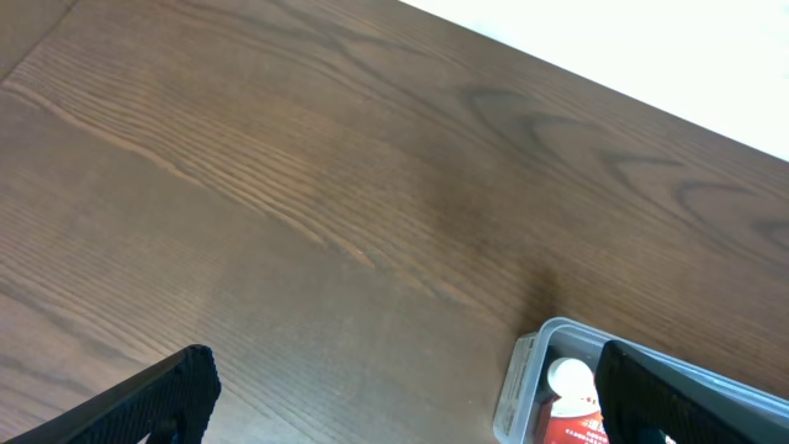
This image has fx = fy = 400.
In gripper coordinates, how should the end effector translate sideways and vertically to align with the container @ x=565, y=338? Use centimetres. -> 14.7 centimetres right / 17.3 centimetres down
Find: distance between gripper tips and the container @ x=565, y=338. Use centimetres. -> 30.2 centimetres
